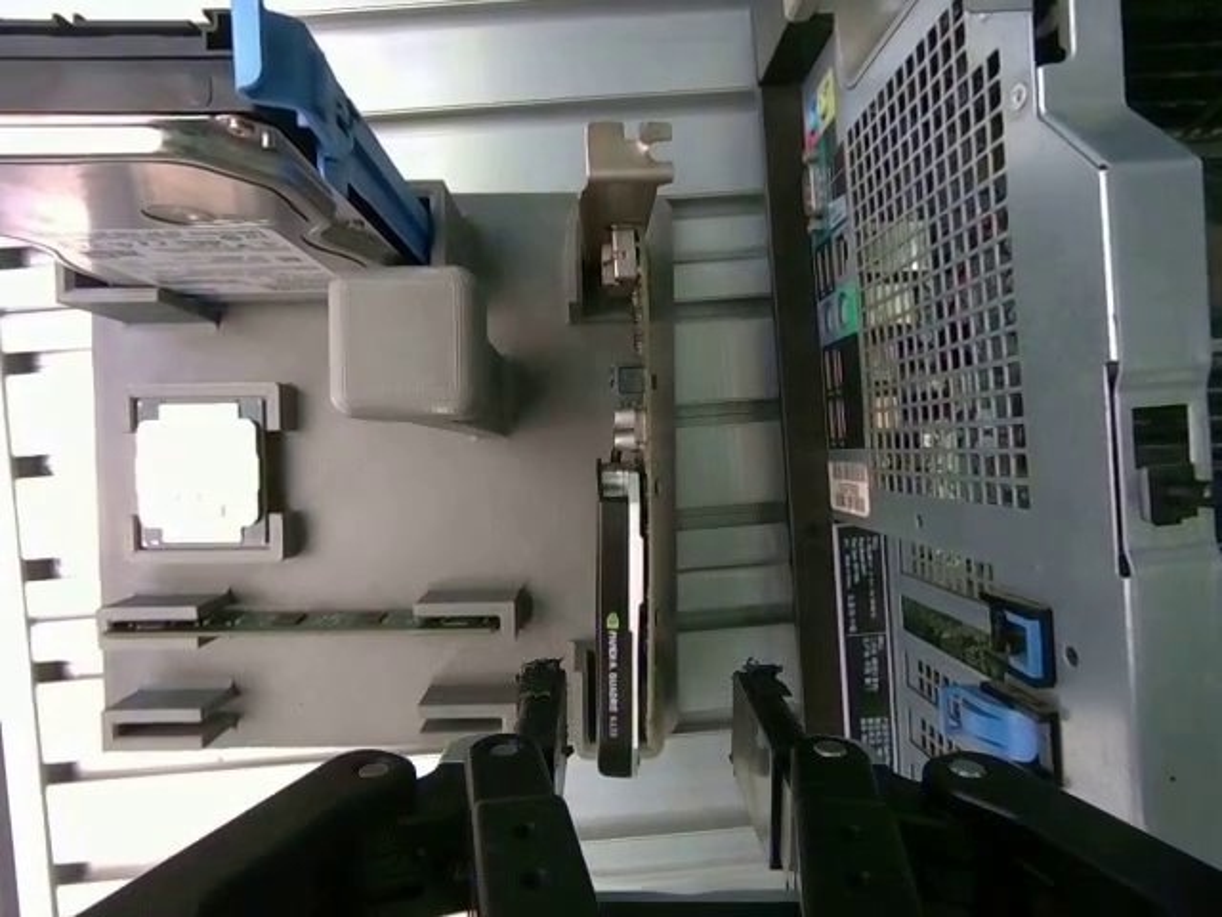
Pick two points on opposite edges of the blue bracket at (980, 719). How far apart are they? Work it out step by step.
Real span ≈ 2.3 cm
Opposite edges: (938, 704), (1039, 740)
Span in pixels = √((1039 - 938)² + (740 - 704)²) = 107 px
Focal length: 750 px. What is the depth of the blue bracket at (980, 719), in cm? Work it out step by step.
Depth = focal length × real span / span in pixels = 750 × 2.3 / 107 = 16.1 cm
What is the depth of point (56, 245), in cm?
19.7
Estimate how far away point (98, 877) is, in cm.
29.7
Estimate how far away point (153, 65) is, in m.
0.132
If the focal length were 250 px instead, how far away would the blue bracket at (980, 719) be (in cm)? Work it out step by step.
Depth = focal length × real span / span in pixels = 250 × 2.3 / 107 = 5.4 cm
